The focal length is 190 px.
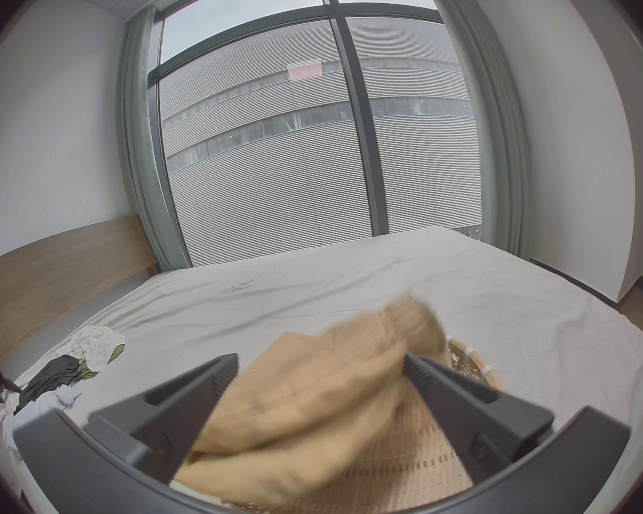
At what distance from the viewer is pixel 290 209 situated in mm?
1171

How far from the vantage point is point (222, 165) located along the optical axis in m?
1.106

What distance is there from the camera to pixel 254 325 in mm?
441

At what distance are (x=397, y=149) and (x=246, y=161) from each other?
912mm

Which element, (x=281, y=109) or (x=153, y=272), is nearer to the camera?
(x=281, y=109)

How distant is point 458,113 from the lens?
854 mm

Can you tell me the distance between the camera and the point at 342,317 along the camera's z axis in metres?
0.417

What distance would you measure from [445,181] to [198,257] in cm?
173.6

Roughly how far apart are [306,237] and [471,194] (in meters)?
1.089

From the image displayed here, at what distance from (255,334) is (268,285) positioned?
269mm

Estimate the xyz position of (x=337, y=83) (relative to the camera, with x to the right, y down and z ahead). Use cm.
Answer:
(9.9, -107.4, 94.4)

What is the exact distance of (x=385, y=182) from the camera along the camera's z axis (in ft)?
3.366

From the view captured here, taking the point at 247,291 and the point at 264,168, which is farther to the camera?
the point at 264,168

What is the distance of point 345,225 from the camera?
3.900 ft

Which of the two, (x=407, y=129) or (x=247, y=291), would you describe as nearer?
(x=247, y=291)

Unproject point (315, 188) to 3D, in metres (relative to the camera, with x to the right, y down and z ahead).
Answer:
(-0.037, -0.417, 1.138)

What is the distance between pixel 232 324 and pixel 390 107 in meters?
1.272

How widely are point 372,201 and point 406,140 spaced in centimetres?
40.6

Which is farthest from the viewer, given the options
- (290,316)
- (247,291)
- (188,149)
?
(188,149)

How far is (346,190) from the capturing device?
114.1 cm

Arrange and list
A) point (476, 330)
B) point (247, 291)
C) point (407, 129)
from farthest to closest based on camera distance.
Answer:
point (407, 129) → point (247, 291) → point (476, 330)

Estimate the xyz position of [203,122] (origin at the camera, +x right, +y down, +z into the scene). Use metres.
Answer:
(-0.805, -0.922, 1.020)

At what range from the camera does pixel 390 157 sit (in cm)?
98.1
